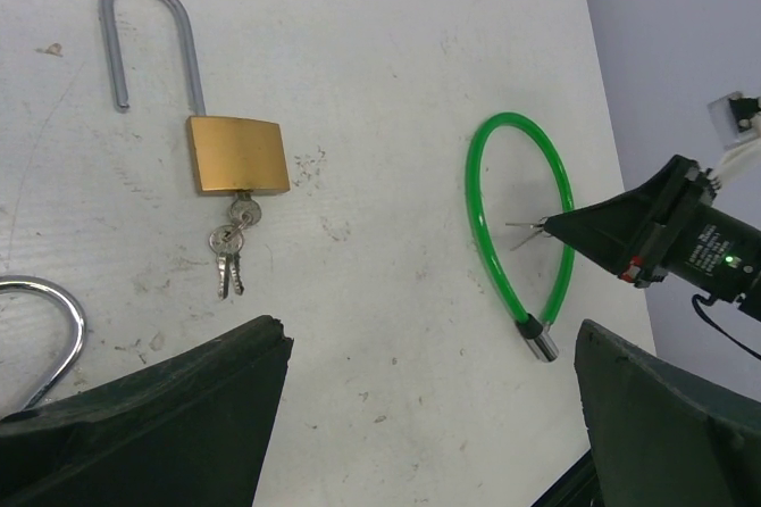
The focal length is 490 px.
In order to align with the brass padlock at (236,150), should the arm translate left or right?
left
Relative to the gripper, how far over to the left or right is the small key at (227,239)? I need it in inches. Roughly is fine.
5 inches left or so.
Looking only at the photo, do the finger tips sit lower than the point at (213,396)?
No.
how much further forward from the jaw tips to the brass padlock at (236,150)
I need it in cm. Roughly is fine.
Roughly 16 centimetres ahead of the tips.
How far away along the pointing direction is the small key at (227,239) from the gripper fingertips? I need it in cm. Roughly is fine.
Roughly 12 centimetres ahead of the tips.
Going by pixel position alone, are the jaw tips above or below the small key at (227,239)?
In the image, the jaw tips are below the small key at (227,239).
